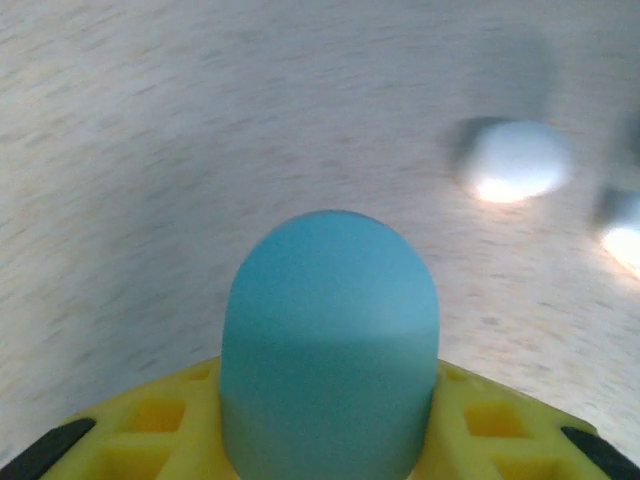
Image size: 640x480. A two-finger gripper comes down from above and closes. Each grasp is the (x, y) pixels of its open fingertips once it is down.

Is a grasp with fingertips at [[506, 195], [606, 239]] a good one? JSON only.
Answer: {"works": false, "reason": "finger_hits_object"}

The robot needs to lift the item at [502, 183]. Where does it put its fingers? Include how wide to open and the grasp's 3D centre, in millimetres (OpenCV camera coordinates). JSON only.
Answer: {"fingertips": [[486, 120], [523, 221]], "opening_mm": 64, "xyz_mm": [108, -41, 226]}

